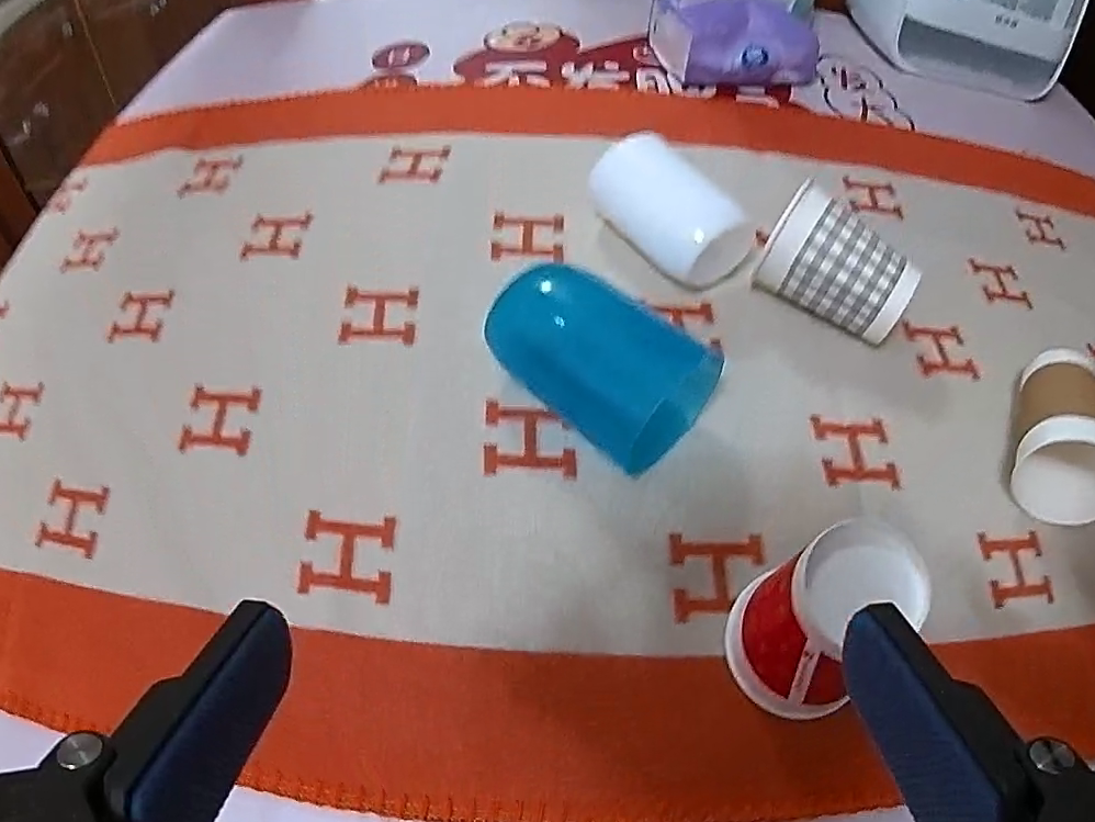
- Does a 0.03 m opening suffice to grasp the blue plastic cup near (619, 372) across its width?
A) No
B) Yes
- A
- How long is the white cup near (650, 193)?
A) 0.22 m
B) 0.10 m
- B
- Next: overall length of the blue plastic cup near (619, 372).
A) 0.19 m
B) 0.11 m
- B
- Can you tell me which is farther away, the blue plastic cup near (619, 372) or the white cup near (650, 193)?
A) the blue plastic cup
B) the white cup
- B
